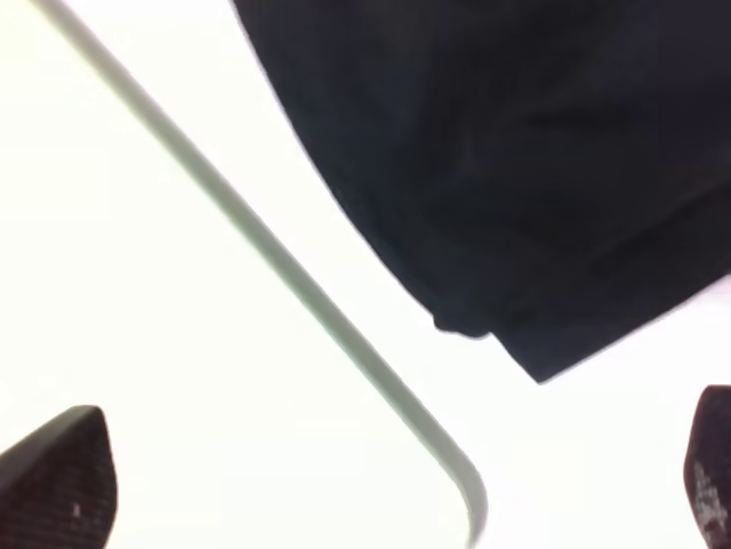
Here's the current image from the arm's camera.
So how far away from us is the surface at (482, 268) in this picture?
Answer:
27.9cm
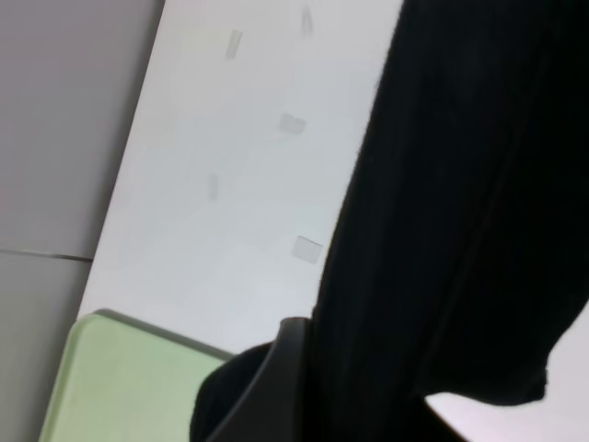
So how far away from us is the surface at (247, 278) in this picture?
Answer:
57.9cm
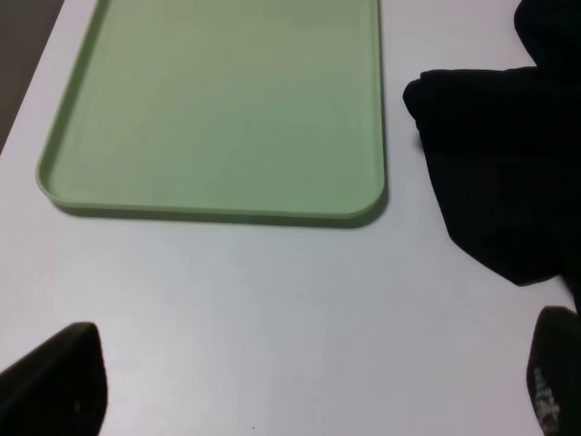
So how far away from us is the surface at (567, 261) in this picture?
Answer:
38.6cm
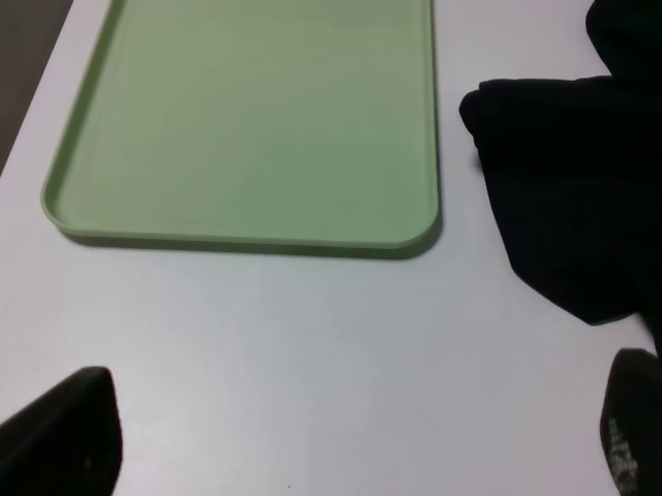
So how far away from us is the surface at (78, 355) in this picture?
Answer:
37.8cm
